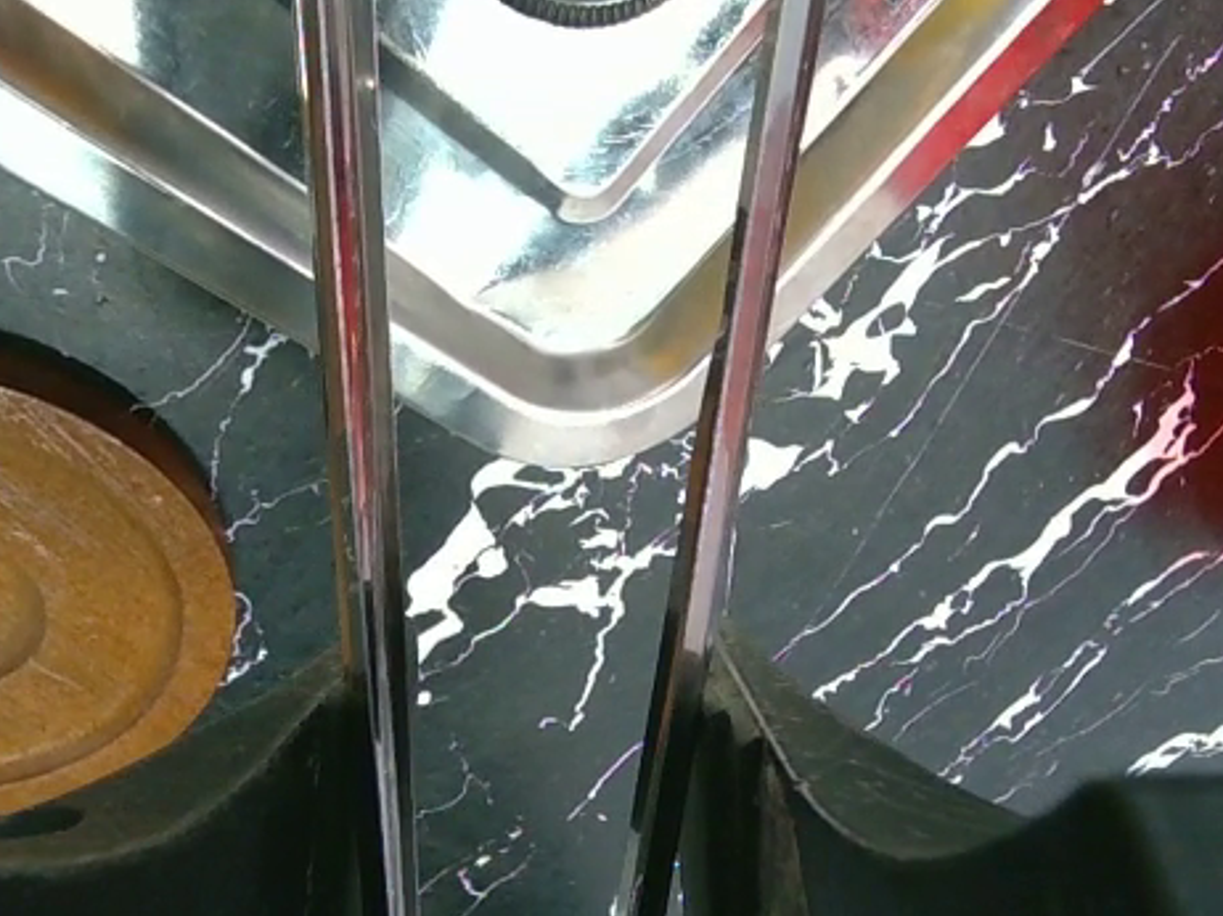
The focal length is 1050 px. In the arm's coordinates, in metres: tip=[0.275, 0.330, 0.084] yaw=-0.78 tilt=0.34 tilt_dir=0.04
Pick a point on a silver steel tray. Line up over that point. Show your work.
Silver steel tray: pixel (56, 14)
Going straight down, the gripper lands at: (474, 426)
Error right in the image ≈ -0.055 m
Error up in the image ≈ 0.071 m
Image right, in the arm's axes = (cos(yaw), sin(yaw)) = (cos(-0.78), sin(-0.78)) = (0.711, -0.703)
Image up, in the arm's axes = (-sin(yaw), cos(yaw)) = (0.703, 0.711)
Move = error right × image right + error up × image up = -0.055 × (0.711, -0.703) + 0.071 × (0.703, 0.711) = (0.011, 0.089) m
Goal = tip + move = (0.275, 0.330) + (0.011, 0.089) = (0.286, 0.419) m
Distance to move = √(0.011² + 0.089²) = 0.090 m
Lined up already (within 0.02 m)? 0.090 ≥ 0.02, so no
